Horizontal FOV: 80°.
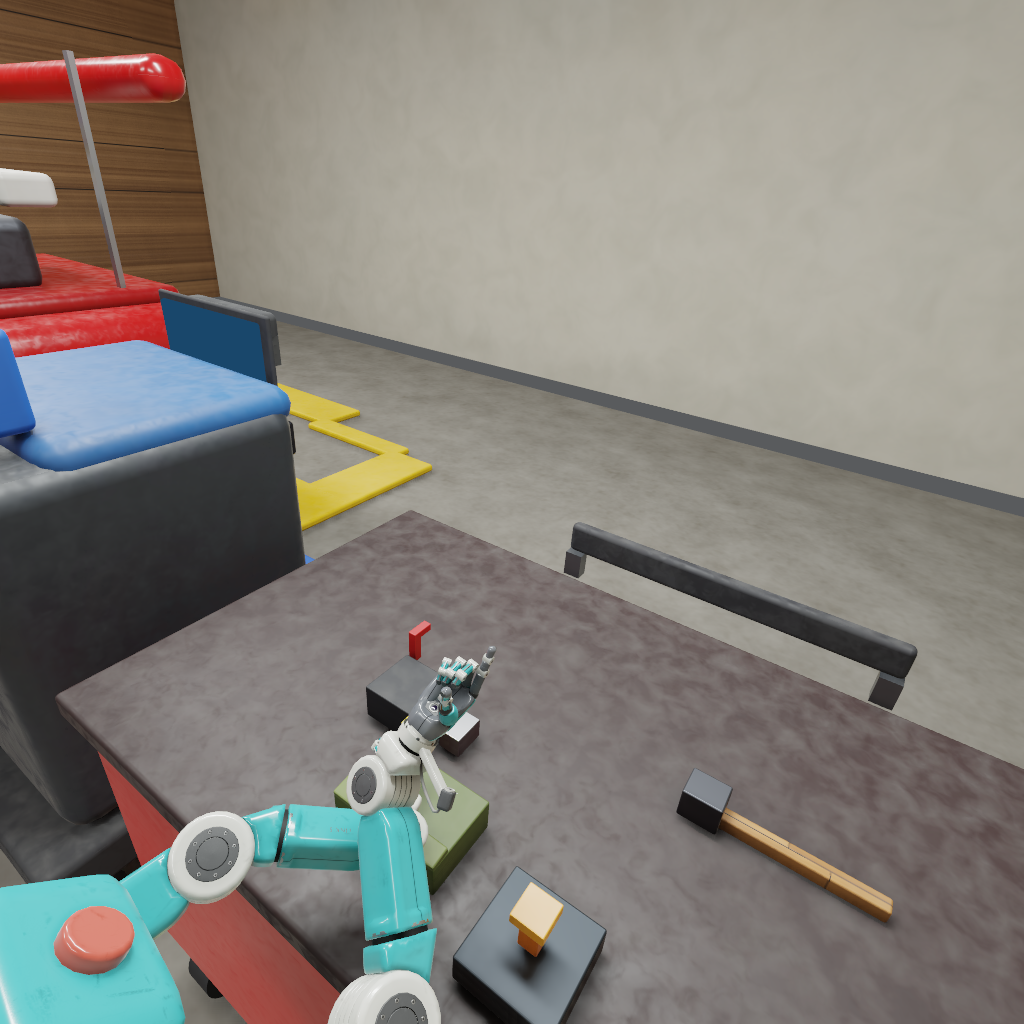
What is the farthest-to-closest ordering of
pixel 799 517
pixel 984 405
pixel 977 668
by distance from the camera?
1. pixel 984 405
2. pixel 799 517
3. pixel 977 668

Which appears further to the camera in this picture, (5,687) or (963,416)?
(963,416)

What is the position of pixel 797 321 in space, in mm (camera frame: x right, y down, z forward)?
(2200, -1468, 4655)

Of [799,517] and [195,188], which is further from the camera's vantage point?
[195,188]

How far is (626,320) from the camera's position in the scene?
5.420m

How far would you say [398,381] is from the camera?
18.674ft

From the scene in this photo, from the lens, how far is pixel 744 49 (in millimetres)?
4227

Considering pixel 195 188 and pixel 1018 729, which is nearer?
pixel 1018 729

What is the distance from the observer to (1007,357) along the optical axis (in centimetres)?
403.1

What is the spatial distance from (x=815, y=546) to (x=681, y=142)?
3.303 metres

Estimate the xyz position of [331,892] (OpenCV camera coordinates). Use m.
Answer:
(-0.230, 0.484, 0.768)

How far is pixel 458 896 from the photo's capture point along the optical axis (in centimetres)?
77.4

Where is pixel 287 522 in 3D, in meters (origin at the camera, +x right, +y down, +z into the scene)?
(-0.603, 0.028, 1.623)

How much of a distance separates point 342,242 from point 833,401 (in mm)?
5507

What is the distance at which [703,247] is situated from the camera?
484.1 centimetres

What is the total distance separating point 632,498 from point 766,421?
1.943 meters

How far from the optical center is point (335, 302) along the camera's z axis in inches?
292.17

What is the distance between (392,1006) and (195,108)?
9.736m

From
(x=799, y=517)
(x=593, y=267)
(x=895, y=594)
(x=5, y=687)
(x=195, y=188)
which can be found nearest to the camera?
(x=5, y=687)

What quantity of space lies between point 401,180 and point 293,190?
1.745m

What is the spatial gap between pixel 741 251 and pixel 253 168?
6.028 metres

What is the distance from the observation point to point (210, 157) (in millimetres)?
7746

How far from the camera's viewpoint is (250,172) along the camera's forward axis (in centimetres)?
743.5
